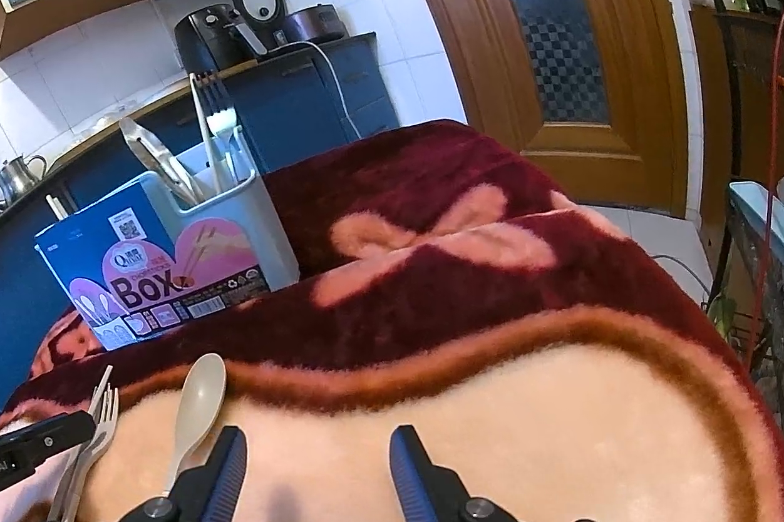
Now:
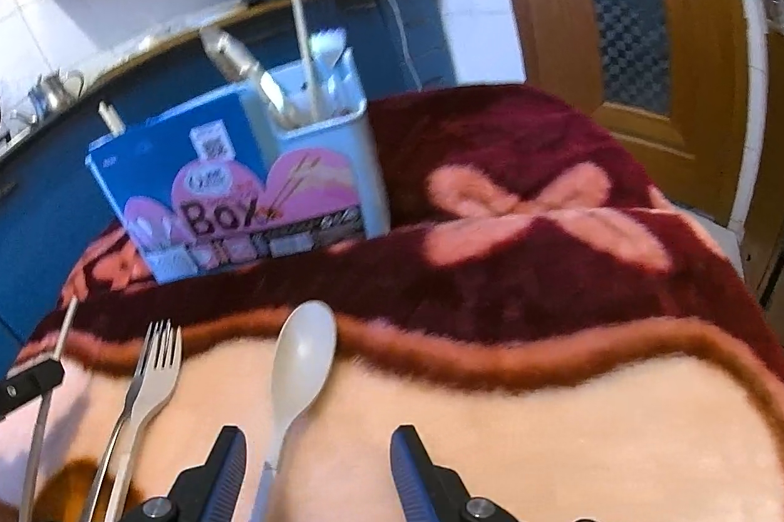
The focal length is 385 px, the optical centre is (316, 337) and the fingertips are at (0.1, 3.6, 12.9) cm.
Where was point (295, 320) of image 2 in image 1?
[195, 371]
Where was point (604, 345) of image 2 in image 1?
[472, 351]
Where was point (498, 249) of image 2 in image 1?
[378, 282]
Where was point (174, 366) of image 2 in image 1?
[112, 420]
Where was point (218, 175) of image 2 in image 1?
[136, 253]
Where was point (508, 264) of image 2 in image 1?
[386, 294]
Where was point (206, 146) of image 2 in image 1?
[123, 229]
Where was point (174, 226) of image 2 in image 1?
[110, 301]
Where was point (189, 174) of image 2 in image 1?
[114, 254]
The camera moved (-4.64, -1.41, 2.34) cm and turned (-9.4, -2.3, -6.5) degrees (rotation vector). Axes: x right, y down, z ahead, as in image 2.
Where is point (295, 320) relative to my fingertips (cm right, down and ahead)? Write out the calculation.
Same point in image 1: (195, 371)
Lens distortion: small
Without the rotation = (195, 371) rotated by (9.4, 2.3, 6.5) degrees = (212, 295)
Disparity in x = 212 - 295 = -83 px
Pixels from centre = 212 - 316 = -104 px
Depth = (focal length * move right - pixels from centre * move ahead) / disparity = (385 * (-4.64) - (-104) * 2.34) / (-83) = (-1786.4 - (-243.36)) / (-83) = -1543.04 / (-83) = 18.6 cm
Right of the camera = (x - centre x) * depth / focal length = (295 - 316) * 18.6 / 385 = -1.0 cm
Down from the camera = (y - centre y) * depth / focal length = (320 - 337) * 18.6 / 385 = -0.8 cm
Offset = (right, down, depth) - fingertips = (-1.0, -0.8, 18.6) - (0.1, 3.6, 12.9) = (-1.1, -4.4, 5.7) cm
Between the fingers? no
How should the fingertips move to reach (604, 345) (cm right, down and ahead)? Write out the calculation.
Same point in image 1: (472, 351)
Lens distortion: too large to triangulate
Depth ~ 12.5 cm
Right of the camera ~ 11.8 cm
Down from the camera ~ 0.4 cm
Offset = (right, down, depth) - fingertips = (11.8, 0.4, 12.5) - (0.1, 3.6, 12.9) = (11.7, -3.2, -0.4) cm
Between the fingers? no
